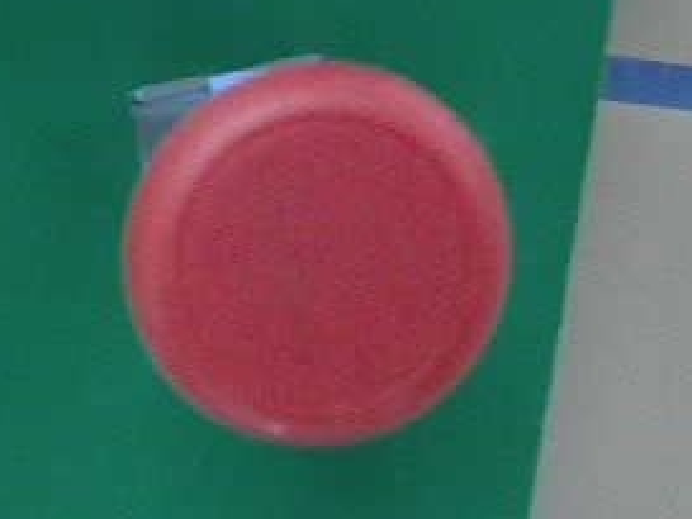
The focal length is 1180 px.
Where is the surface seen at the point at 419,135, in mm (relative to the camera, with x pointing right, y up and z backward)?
(9, 15, -147)

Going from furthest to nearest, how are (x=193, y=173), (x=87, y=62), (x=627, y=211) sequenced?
(x=627, y=211) → (x=87, y=62) → (x=193, y=173)

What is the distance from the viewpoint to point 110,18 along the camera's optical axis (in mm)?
175

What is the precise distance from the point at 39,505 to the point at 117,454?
15 mm

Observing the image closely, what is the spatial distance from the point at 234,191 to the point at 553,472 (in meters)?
0.17

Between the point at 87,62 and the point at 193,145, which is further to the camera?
the point at 87,62

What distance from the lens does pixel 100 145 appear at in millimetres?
178

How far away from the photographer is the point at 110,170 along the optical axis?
17.9 cm

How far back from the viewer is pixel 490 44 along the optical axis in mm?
189

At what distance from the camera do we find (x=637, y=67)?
27.5cm

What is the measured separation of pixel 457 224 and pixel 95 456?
0.07 meters

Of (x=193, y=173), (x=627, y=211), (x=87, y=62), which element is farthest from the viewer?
(x=627, y=211)

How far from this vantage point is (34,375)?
181 mm

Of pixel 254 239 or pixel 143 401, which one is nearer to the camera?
pixel 254 239

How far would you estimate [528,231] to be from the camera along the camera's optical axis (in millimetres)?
195

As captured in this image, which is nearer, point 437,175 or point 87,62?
point 437,175

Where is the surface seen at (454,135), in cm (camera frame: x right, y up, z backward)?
(1.4, 1.6, -15.2)

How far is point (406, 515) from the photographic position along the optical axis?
0.20m

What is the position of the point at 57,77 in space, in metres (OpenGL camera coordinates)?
(-0.044, 0.028, -0.175)

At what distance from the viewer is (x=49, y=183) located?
0.18 meters
